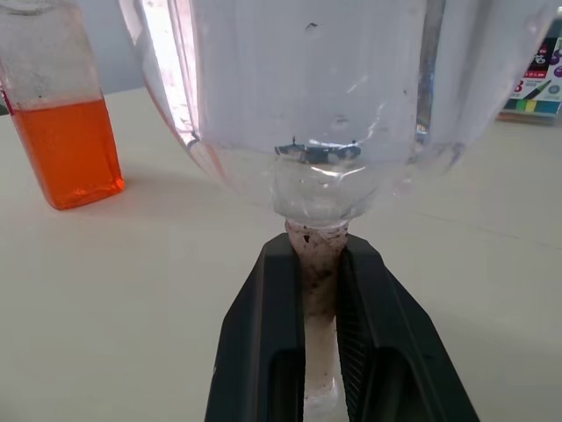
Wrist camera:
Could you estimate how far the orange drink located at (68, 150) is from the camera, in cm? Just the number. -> 24.0
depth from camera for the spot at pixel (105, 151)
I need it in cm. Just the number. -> 25.9
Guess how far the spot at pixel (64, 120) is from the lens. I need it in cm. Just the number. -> 23.3
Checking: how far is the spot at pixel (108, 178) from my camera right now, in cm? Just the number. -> 26.7
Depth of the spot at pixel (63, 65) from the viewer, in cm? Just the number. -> 22.3
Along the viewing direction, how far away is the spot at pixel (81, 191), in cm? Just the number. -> 25.6
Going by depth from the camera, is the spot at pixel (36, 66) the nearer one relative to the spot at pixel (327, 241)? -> no
